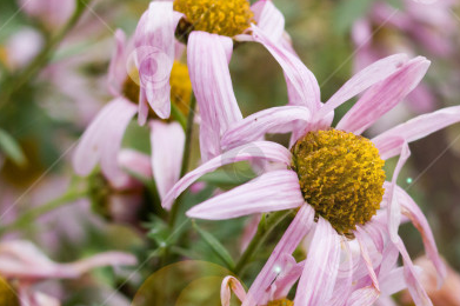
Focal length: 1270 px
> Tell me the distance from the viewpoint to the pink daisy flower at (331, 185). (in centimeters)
23.2cm.
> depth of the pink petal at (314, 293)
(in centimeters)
21.7cm.
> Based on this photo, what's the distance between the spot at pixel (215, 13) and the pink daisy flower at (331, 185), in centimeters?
4.1cm.
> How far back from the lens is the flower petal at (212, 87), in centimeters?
22.5cm.
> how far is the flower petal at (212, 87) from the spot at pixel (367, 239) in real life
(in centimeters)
4.1cm.
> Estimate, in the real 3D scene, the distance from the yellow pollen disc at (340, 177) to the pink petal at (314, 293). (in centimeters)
2.5cm.
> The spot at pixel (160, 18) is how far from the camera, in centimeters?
23.5cm.
